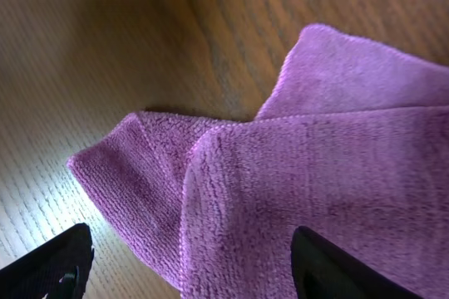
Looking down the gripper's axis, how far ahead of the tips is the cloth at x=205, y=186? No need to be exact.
Approximately 5cm

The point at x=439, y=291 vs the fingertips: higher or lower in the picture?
Lower

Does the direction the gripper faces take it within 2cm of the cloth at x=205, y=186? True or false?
True

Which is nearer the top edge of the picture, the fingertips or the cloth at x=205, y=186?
The cloth at x=205, y=186

